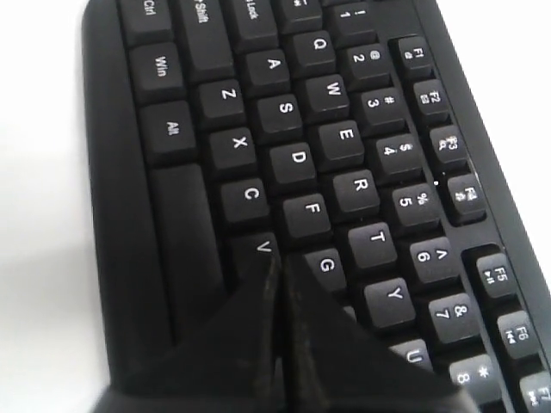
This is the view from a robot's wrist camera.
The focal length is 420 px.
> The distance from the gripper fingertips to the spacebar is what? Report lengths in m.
Around 0.032 m to the spacebar.
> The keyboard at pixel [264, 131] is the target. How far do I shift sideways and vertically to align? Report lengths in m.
0.005 m left and 0.041 m up should do it.
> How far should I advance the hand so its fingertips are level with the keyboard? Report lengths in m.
Approx. 0.044 m.
